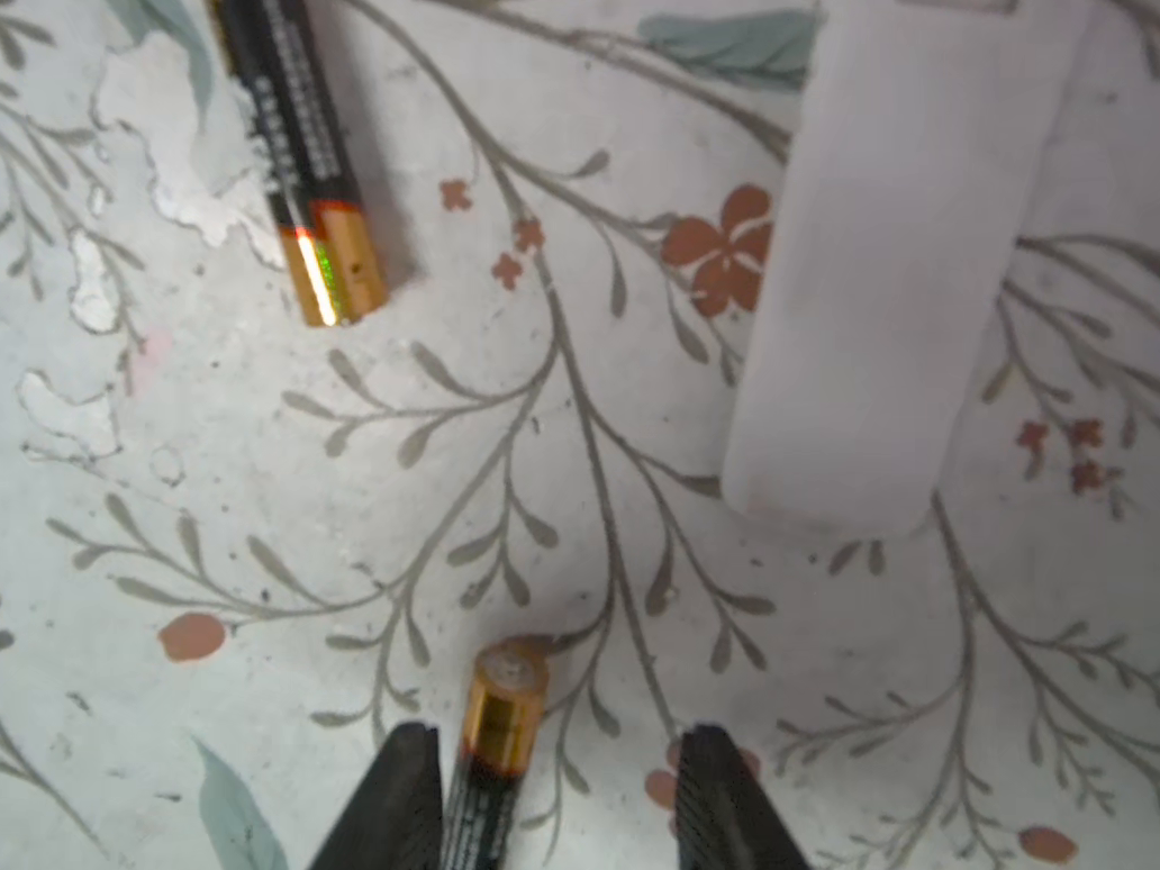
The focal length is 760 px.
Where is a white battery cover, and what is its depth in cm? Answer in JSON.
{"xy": [902, 242], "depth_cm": 8.7}
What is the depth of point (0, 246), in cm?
9.7
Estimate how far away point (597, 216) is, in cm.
9.0
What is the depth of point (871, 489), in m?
0.089
